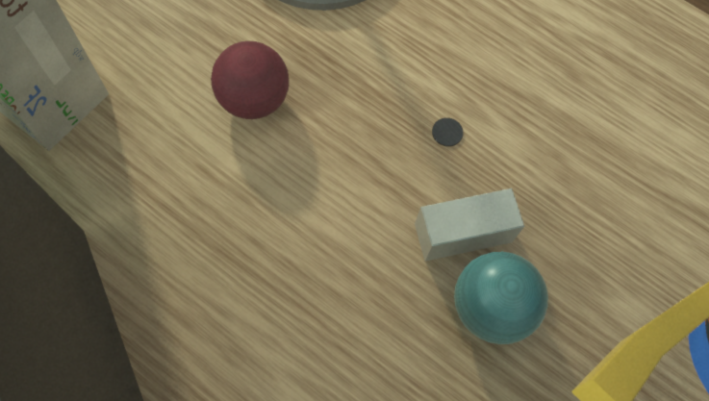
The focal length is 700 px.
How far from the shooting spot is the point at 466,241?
0.448 meters

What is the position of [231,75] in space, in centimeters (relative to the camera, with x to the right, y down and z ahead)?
(-8.1, -8.2, 46.1)

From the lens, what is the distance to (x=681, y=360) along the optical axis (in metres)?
0.454

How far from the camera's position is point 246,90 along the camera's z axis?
46.1 cm

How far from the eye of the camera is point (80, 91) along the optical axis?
18.79 inches

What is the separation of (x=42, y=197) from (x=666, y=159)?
41.5cm

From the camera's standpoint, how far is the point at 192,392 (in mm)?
434

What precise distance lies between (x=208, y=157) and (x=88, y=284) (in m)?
0.125

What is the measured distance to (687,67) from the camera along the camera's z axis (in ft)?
1.758

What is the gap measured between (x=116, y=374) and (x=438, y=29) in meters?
0.336

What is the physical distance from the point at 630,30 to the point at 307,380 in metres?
0.361

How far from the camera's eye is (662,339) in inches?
11.30

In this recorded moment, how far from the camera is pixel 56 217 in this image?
0.404 metres

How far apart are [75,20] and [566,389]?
1.432 feet

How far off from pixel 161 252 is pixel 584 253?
0.285 metres

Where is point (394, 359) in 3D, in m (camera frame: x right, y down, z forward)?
(0.026, 0.101, 0.447)

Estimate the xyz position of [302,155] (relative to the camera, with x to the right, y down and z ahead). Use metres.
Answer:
(-0.037, -0.032, 0.496)

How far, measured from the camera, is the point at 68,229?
42.4 centimetres
